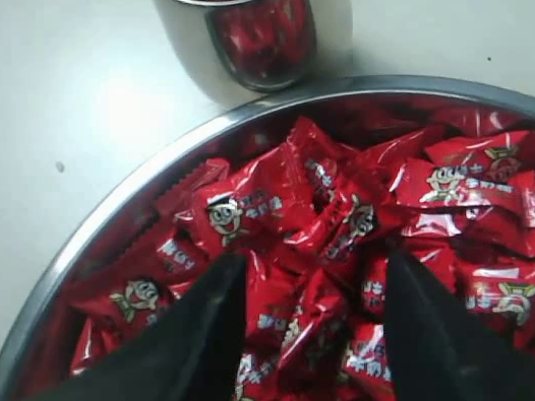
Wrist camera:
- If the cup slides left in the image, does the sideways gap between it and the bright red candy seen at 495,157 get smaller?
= no
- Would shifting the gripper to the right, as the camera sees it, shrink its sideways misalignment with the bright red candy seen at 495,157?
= yes
